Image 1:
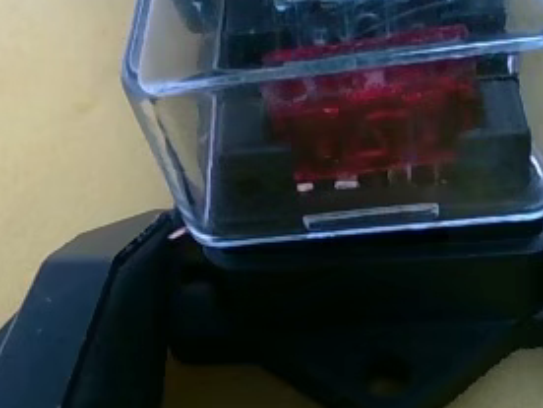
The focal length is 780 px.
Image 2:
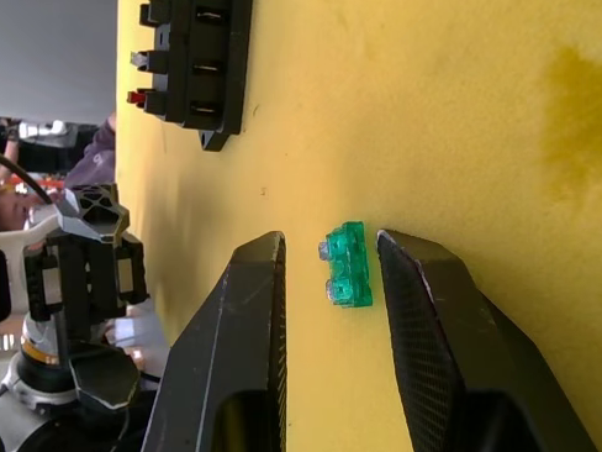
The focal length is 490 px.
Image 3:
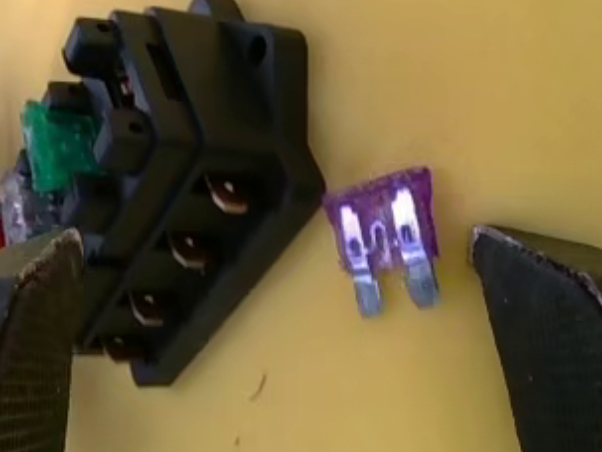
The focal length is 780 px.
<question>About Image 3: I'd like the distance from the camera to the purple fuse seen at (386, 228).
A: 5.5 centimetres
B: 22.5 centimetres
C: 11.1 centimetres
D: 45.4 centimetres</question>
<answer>C</answer>
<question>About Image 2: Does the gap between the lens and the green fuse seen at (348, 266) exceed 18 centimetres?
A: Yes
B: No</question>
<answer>B</answer>
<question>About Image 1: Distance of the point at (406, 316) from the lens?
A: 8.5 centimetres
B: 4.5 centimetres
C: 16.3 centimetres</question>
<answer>A</answer>
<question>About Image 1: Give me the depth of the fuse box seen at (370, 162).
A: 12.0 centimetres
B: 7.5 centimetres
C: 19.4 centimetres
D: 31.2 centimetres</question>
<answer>B</answer>
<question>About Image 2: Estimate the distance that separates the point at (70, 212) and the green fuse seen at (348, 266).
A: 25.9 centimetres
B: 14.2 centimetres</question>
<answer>B</answer>
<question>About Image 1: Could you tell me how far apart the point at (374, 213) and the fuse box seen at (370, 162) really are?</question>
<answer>0.6 centimetres</answer>
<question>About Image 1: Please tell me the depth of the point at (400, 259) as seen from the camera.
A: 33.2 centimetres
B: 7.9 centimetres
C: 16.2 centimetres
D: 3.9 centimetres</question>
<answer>B</answer>
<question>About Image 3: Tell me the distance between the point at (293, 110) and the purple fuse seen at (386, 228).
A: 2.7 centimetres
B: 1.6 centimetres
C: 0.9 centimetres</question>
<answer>A</answer>
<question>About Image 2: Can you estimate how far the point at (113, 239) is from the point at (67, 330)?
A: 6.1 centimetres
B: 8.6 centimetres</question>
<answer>B</answer>
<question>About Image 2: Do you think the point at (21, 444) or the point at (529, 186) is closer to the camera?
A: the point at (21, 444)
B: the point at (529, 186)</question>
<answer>B</answer>
